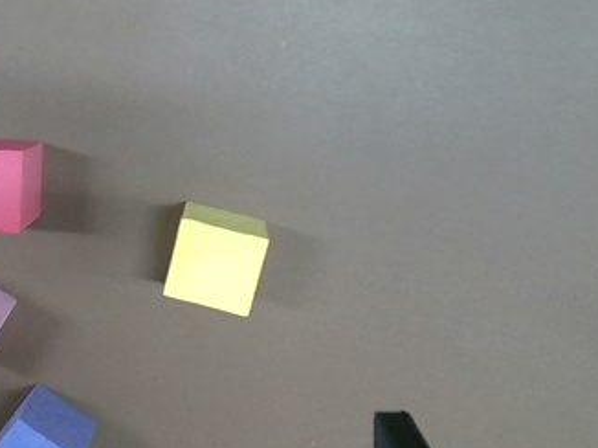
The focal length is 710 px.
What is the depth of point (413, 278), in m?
0.56
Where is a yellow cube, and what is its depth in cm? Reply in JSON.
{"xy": [215, 270], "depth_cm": 50.4}
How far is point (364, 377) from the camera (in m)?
0.58
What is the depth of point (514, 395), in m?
0.58
